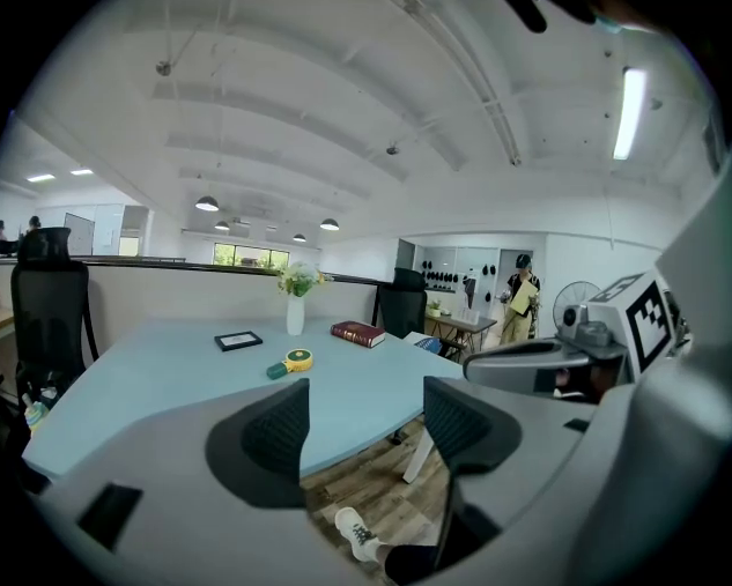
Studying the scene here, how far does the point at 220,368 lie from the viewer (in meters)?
0.379

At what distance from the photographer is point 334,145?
9.531ft

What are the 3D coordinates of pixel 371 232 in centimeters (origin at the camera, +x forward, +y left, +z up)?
(485.1, -16.6, 173.4)

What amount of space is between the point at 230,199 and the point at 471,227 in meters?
6.475

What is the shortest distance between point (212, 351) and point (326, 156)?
4341 millimetres

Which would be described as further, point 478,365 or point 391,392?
point 391,392

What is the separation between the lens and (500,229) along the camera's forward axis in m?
2.425

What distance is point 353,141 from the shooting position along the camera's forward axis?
111.93 inches

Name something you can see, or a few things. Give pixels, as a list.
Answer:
- shoe (355,535)

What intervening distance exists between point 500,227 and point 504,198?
21.25 inches

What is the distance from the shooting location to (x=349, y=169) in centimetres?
368.8

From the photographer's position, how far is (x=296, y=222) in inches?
238.68

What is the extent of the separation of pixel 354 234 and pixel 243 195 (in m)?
3.695

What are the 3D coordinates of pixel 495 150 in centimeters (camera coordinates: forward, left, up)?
(207.2, -222.2, 245.4)

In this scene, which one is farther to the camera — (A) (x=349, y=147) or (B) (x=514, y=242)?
(B) (x=514, y=242)

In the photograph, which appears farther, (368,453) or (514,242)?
(514,242)

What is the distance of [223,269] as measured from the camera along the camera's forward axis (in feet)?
2.300

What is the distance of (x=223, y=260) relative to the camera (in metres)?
4.737
